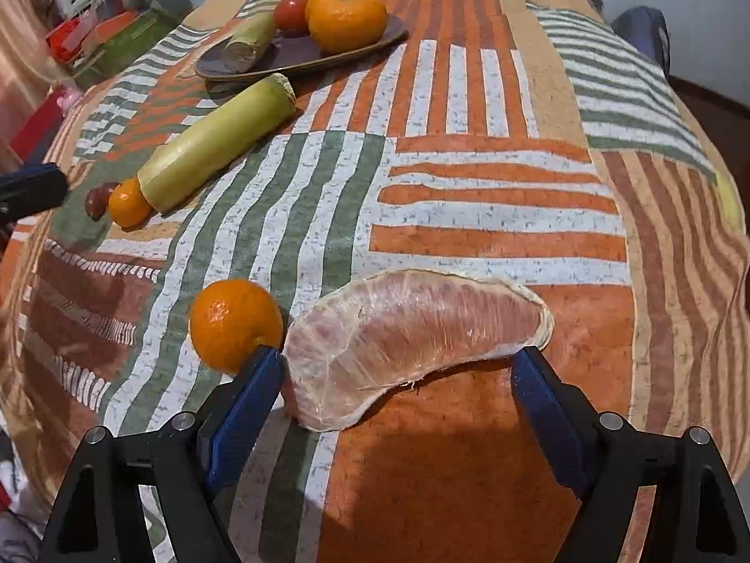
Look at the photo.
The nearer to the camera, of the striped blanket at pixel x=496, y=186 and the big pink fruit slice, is the big pink fruit slice.
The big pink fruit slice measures 40 millimeters across.
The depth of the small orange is 108 millimeters.
